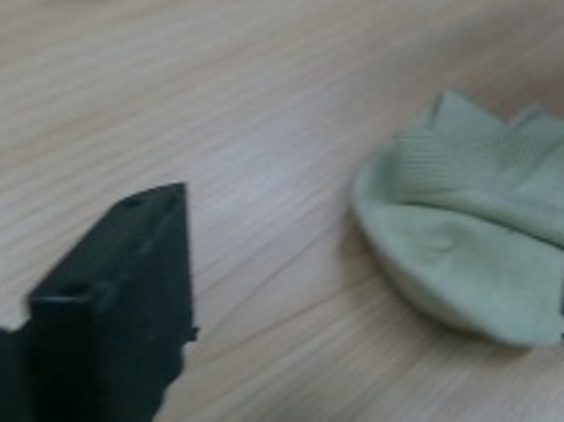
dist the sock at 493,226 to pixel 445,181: 19 millimetres
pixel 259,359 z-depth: 148 millimetres
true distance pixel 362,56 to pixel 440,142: 57 millimetres
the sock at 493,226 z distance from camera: 169 millimetres
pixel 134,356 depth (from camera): 76 millimetres
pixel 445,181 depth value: 169 millimetres
